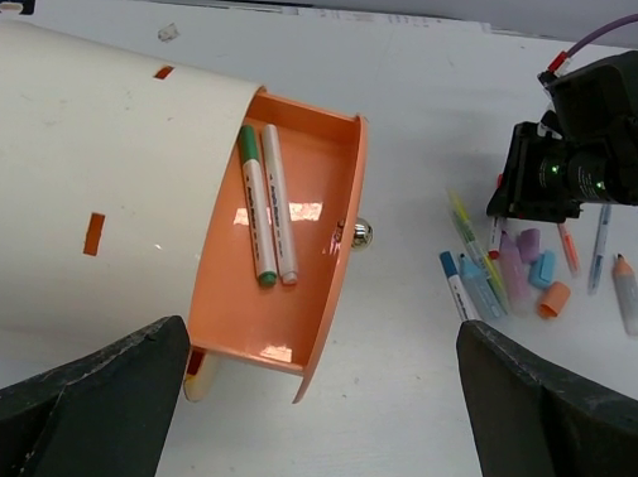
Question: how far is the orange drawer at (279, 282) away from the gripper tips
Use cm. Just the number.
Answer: 18.2

